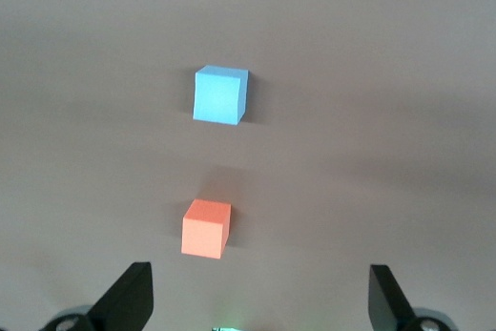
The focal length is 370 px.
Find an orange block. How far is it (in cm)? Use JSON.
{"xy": [207, 229], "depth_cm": 54.6}
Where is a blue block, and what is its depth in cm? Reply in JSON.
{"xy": [218, 93], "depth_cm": 46.9}
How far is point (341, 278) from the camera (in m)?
0.638
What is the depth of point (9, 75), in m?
0.538
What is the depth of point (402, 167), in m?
0.557
